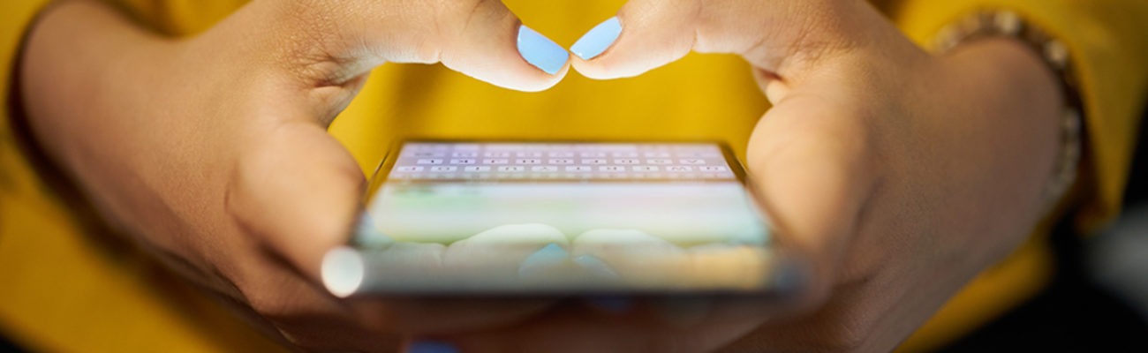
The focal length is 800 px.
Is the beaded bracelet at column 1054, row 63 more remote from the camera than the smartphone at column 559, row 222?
Yes.
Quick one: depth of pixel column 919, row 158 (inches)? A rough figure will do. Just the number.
6
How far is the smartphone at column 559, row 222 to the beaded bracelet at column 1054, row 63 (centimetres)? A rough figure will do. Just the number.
16
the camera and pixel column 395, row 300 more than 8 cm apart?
Yes.
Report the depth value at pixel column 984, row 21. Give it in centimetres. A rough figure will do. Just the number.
22
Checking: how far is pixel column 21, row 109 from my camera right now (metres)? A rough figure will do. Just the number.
0.21
